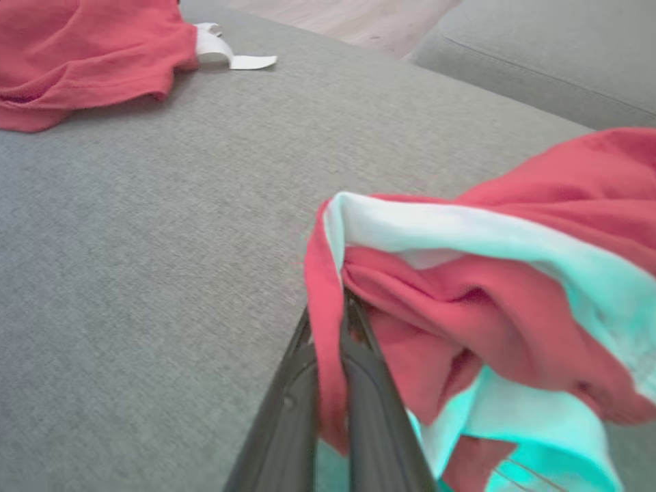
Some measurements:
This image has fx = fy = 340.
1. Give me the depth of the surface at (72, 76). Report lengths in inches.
8 inches
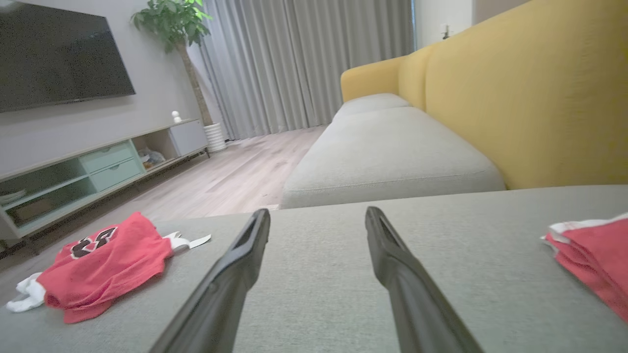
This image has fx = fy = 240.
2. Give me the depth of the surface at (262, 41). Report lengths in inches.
131 inches
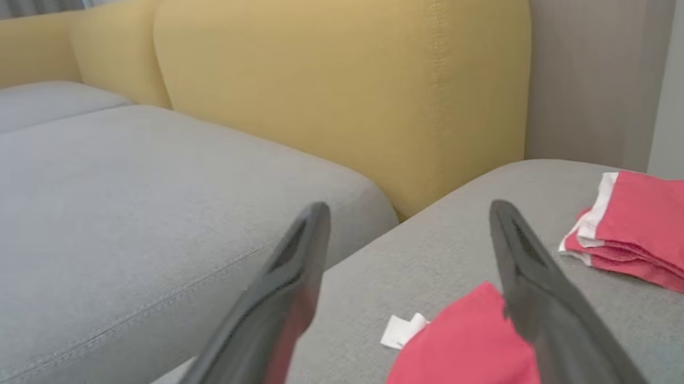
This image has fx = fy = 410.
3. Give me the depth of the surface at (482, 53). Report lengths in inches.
24 inches
